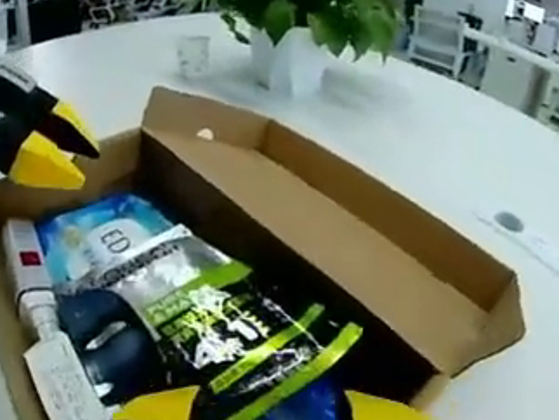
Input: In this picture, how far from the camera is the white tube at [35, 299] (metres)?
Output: Looks like 0.185m.
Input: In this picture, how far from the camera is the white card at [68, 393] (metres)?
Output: Looks like 0.133m.
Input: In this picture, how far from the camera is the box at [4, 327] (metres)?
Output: Looks like 0.144m.
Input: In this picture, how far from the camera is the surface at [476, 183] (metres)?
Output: Looks like 0.451m.
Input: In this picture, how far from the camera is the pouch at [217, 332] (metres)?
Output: Looks like 0.171m.
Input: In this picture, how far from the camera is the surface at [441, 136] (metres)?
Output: Looks like 0.563m.
